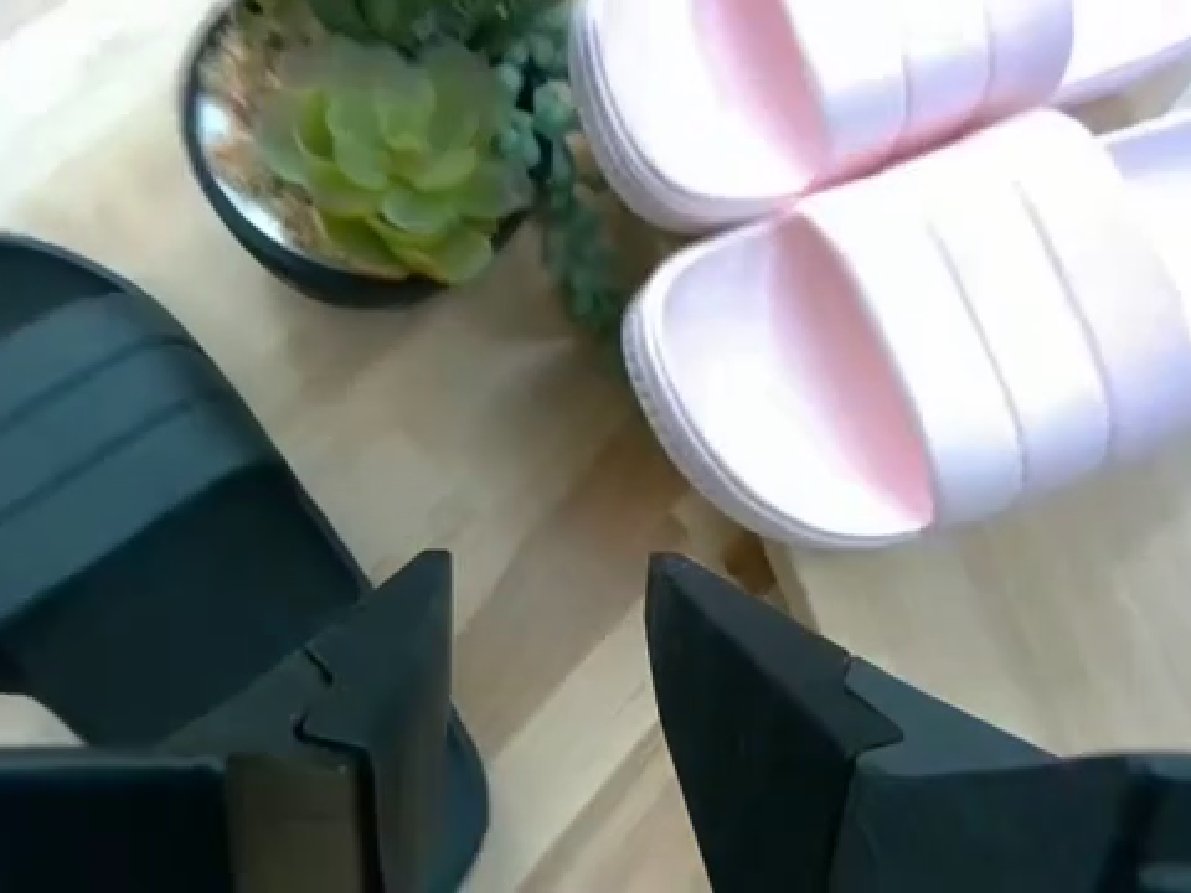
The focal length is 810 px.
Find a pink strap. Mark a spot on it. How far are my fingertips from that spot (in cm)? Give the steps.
Where the fingertips would meet: at (566, 592), depth: about 11.0 cm
Pink strap: at (859, 214), depth: about 21.3 cm
Forward = object depth - fingertip depth = 21.3 - 11.0 = 10.3 cm
Right of the fingertips: about 8.8 cm
Down from the fingertips: about -8.3 cm
Distance = sqrt(forward^2 + right^2 + down^2) = sqrt(10.3^2 + 8.8^2 + (-8.3)^2) = 15.9 cm
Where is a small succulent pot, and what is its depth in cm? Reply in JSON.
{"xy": [323, 231], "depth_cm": 19.7}
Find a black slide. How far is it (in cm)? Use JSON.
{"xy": [3, 363], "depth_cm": 20.4}
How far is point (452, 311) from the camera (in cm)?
28.3
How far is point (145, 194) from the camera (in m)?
0.269
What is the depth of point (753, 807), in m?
0.073
